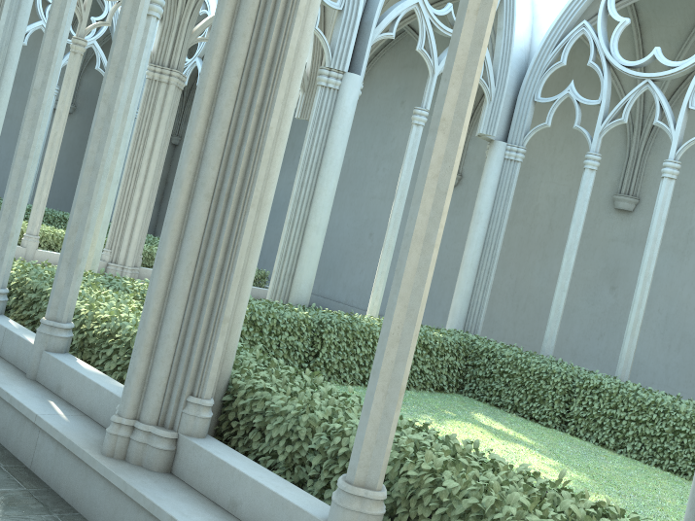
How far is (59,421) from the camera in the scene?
542 cm

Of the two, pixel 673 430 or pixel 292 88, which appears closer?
pixel 292 88

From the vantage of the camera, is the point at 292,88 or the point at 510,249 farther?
the point at 510,249

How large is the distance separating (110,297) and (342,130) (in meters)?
4.75

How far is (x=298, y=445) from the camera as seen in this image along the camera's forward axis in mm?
4823

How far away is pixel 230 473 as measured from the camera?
4.54m

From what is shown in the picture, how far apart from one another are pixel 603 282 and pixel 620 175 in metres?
2.20

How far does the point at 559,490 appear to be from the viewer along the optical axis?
14.7ft

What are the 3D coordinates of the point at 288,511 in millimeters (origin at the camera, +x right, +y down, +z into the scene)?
(-285, 1207, 4187)

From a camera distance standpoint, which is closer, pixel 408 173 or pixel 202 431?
pixel 202 431

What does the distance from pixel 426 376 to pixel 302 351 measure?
2.47 metres

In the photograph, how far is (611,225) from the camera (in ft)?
56.8

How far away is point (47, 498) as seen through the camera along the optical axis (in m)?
5.09

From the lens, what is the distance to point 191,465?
480 cm

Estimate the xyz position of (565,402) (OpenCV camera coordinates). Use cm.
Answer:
(296, 193, 1175)

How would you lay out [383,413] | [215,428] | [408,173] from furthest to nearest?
[408,173], [215,428], [383,413]

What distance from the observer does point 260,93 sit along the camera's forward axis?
16.1 feet

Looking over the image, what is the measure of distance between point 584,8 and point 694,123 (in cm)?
420

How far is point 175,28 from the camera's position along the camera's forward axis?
48.5 feet

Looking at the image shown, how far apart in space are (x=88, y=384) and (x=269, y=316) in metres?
4.49

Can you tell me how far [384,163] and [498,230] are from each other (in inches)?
335

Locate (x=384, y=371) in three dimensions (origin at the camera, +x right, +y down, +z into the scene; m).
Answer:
(0.17, 0.50, 3.91)

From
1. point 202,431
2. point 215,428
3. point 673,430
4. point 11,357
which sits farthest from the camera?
point 673,430
